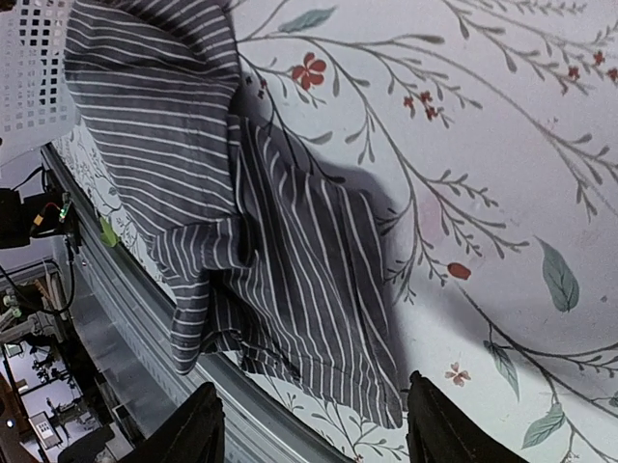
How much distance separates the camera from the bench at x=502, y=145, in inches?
3.4
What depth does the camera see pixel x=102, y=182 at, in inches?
11.1
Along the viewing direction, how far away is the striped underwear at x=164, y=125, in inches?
5.1
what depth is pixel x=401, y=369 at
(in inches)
5.1
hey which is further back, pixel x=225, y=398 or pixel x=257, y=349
pixel x=225, y=398
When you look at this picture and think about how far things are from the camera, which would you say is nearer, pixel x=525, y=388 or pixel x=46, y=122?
pixel x=525, y=388
